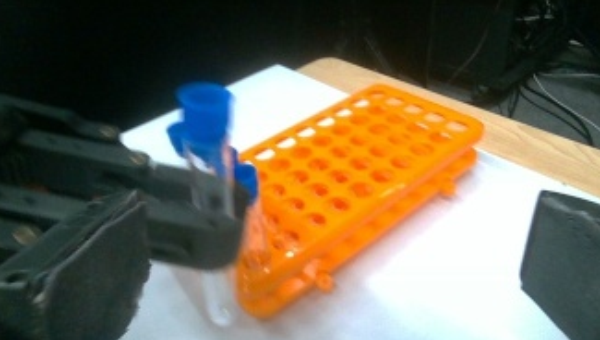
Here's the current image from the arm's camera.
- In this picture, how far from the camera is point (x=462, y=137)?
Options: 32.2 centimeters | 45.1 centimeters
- 32.2 centimeters
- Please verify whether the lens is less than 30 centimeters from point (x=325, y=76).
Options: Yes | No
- No
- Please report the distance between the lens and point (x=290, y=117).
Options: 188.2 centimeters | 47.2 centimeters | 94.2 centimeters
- 47.2 centimeters
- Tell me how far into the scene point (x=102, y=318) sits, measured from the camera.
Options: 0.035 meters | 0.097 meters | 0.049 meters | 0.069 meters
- 0.069 meters
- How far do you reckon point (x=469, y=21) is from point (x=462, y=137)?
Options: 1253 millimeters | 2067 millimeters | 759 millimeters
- 1253 millimeters
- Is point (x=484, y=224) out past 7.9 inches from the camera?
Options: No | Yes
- Yes
